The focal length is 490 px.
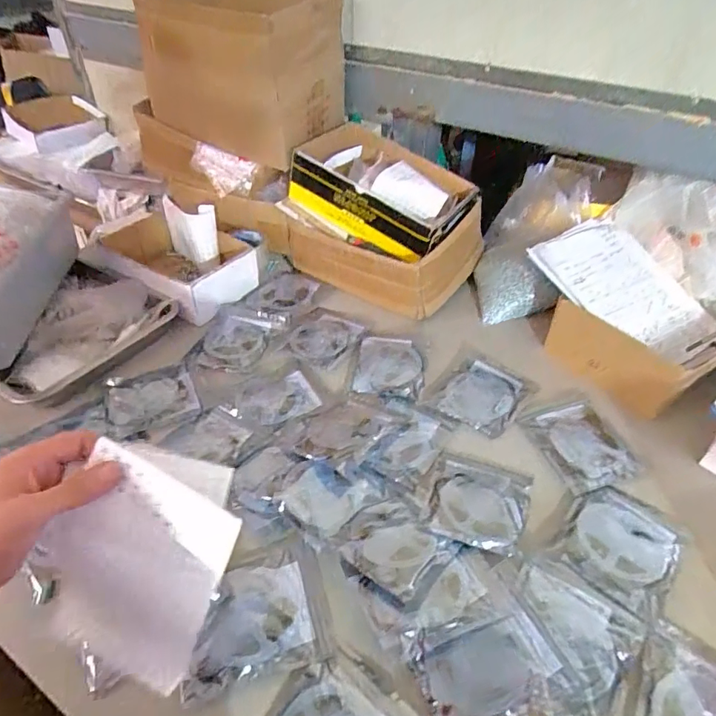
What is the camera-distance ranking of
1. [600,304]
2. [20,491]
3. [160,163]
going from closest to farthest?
[20,491], [600,304], [160,163]

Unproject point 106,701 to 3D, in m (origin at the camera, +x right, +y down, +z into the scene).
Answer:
(-0.236, 0.323, 0.457)

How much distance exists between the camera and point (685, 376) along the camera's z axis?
0.697 metres

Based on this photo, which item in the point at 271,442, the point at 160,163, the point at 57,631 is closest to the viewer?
the point at 57,631

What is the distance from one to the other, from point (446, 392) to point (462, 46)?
89.6 centimetres

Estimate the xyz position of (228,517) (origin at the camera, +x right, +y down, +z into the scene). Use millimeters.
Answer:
(-98, 121, 368)

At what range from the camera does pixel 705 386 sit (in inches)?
29.98

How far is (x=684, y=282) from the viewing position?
2.843ft

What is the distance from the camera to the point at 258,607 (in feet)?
1.674

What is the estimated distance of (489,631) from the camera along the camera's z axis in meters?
0.486

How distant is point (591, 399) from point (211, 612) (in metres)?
0.605

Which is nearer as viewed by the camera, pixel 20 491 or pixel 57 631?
pixel 20 491

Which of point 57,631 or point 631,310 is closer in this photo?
point 57,631

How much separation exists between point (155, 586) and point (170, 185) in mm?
926

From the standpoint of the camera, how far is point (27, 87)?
2141mm

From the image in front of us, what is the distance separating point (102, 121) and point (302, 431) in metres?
1.440

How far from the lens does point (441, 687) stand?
45.7 cm

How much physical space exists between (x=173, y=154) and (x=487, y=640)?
1.023 metres

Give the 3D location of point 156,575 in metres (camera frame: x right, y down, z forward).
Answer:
(-0.160, 0.173, 0.388)

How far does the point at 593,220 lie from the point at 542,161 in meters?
0.181

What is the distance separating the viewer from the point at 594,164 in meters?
1.023

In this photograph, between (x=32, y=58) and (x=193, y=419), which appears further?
(x=32, y=58)

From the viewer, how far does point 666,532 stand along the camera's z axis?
590mm
